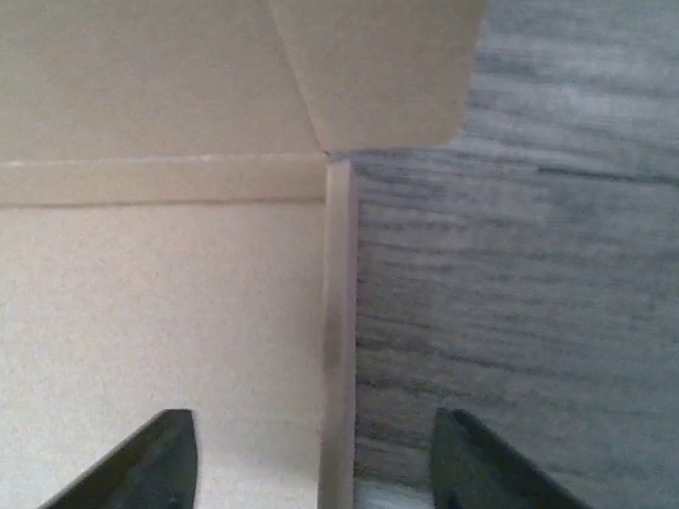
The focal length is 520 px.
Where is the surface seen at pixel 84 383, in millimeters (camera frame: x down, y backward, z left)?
(39, -148, 76)

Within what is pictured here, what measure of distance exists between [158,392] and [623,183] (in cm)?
13.9

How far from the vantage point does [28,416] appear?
149 millimetres

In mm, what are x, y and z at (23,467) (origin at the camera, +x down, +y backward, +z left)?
(64, -147, 95)

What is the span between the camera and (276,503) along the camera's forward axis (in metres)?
0.14

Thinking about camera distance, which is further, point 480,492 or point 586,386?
point 586,386

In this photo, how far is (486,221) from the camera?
0.462 ft

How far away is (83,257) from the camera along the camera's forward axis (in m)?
0.15

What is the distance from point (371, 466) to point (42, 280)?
0.11 meters

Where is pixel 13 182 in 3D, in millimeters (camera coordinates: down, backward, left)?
(-22, -148, 98)

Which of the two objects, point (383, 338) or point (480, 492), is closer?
point (480, 492)

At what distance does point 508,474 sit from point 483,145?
0.10 m

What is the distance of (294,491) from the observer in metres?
0.14

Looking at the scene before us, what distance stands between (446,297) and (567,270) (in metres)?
0.03

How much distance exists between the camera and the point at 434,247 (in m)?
0.14

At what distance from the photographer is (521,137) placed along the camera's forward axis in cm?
14.3

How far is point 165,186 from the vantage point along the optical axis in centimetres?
14.7

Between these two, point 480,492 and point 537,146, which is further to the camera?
point 537,146

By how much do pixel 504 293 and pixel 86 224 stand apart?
12.6 cm

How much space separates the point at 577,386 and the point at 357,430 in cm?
5.7

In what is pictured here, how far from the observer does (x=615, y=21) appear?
144 mm
